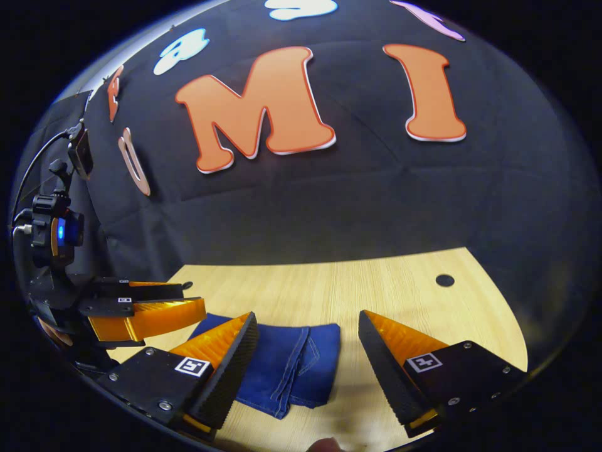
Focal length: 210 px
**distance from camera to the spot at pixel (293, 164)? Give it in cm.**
Approximately 44.4 cm

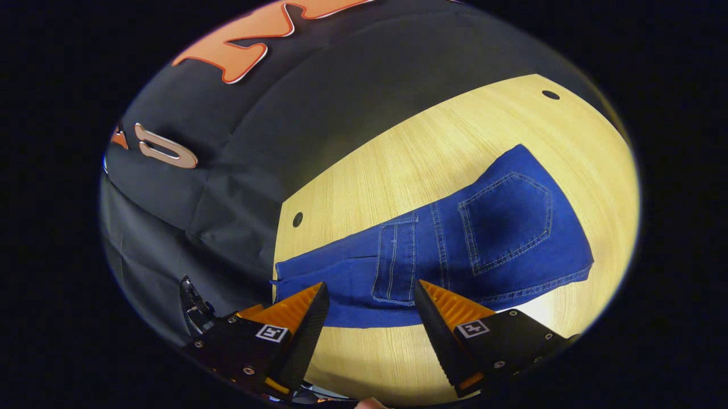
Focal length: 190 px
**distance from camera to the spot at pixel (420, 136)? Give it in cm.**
Approximately 40.1 cm

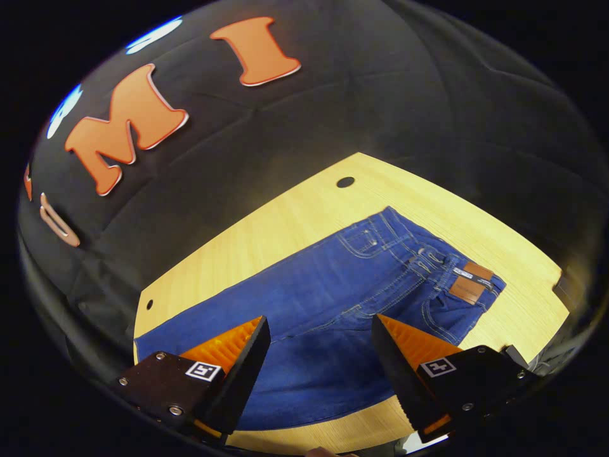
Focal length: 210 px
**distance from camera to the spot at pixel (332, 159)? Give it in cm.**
Approximately 64.3 cm

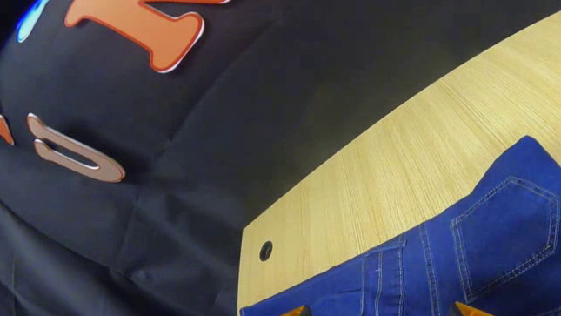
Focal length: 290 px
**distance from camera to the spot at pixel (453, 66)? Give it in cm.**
Approximately 43.8 cm

